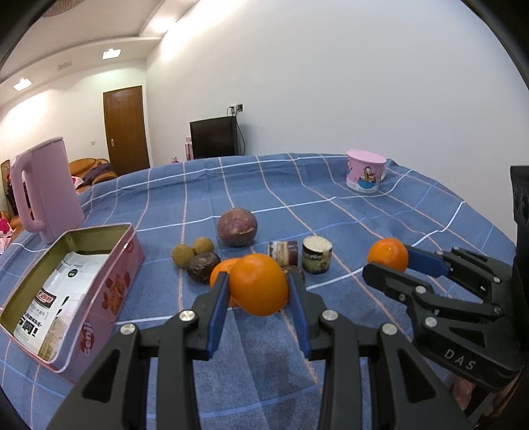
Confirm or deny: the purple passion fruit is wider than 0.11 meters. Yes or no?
No.
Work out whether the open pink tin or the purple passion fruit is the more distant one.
Measured from the camera, the farther of the open pink tin and the purple passion fruit is the purple passion fruit.
